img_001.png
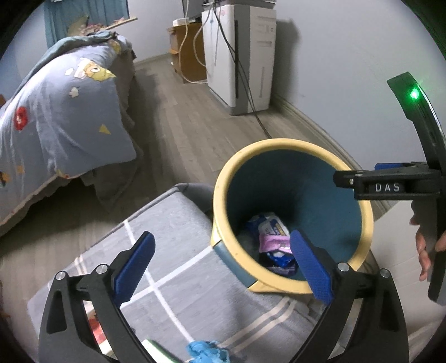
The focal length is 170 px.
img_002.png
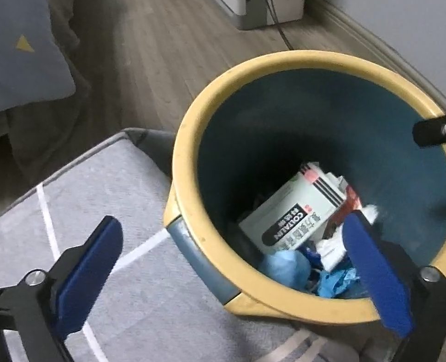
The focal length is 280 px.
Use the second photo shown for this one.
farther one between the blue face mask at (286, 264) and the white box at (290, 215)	white box
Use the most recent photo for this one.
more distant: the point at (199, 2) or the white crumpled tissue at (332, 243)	point at (199, 2)
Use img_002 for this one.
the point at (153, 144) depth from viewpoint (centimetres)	31.6
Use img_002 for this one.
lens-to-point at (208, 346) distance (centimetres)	16.7
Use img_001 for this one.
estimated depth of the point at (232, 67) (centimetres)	61.4
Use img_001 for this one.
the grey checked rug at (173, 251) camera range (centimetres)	21.6
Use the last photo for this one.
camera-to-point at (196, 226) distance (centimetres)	17.7
